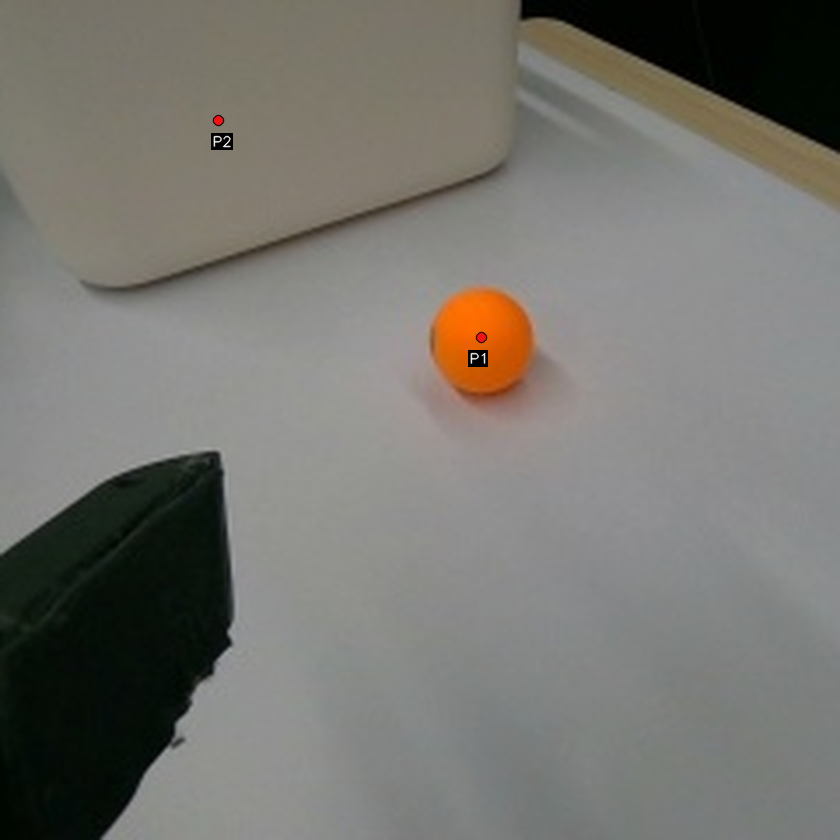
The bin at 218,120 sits 317 millimetres from the camera.
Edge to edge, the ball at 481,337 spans 38 millimetres.
